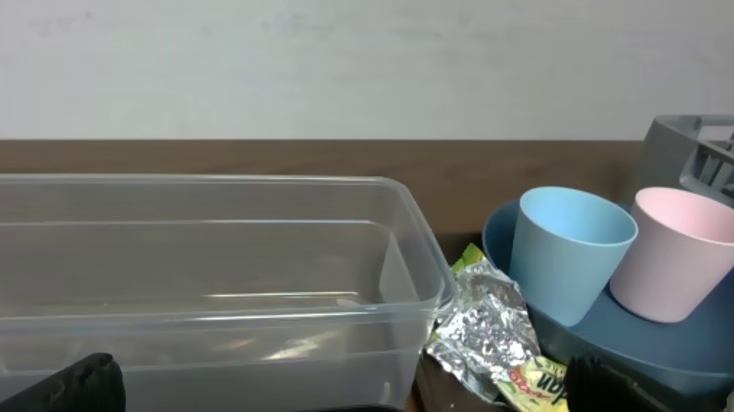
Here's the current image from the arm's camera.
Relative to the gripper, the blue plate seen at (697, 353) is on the right.
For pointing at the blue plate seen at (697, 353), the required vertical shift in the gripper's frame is down.
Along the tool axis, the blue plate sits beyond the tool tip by 17.9 cm.
